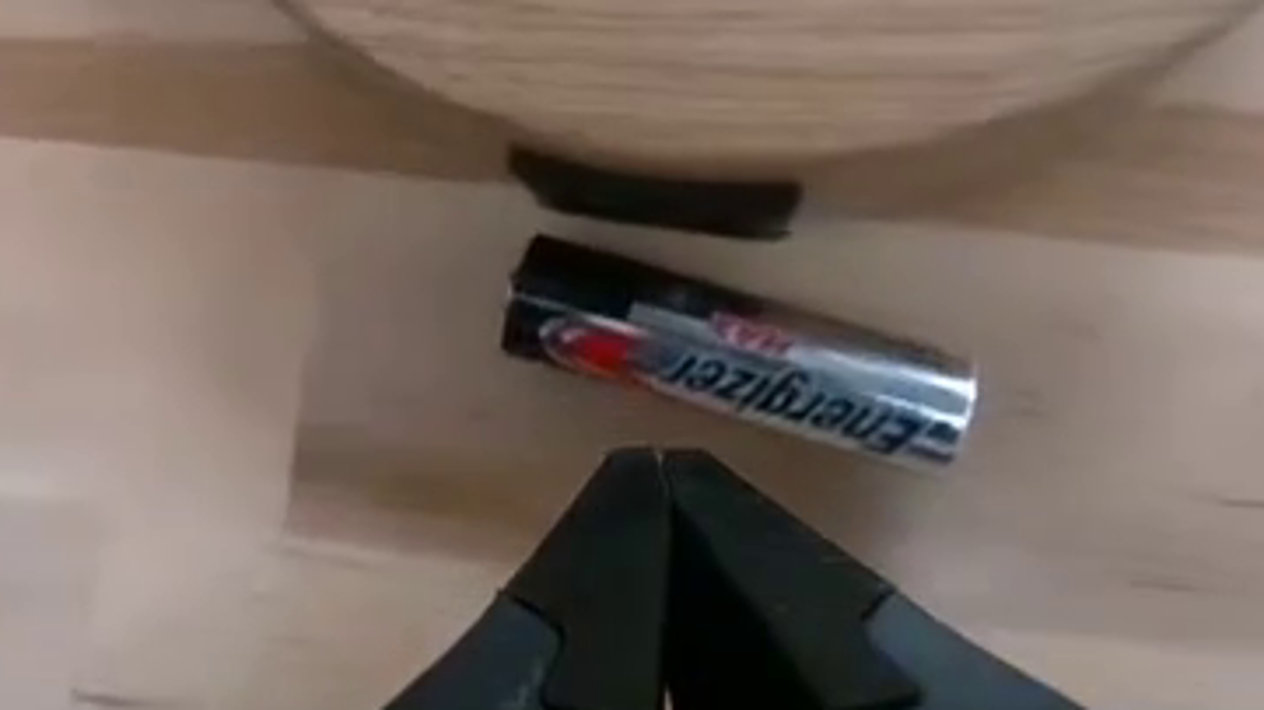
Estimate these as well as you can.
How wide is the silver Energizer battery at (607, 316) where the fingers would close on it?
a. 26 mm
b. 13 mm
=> b
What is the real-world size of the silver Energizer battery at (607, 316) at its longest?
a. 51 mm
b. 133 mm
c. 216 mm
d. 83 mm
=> a
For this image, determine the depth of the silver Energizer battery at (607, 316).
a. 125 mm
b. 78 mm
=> a
